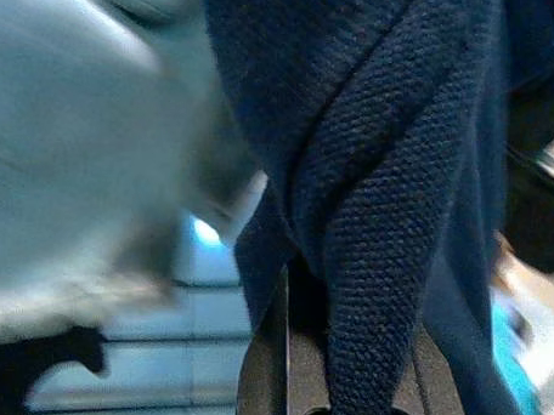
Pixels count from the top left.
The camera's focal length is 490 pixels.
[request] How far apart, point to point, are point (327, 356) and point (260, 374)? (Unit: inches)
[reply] around 0.4 in
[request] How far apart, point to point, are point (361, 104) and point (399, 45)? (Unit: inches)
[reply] around 0.4 in
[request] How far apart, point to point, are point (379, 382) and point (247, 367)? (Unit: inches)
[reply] around 0.7 in
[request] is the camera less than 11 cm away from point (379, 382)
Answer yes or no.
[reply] yes
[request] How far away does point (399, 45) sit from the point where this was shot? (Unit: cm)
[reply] around 6.4 cm
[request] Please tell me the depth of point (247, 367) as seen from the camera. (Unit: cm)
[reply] around 6.6 cm
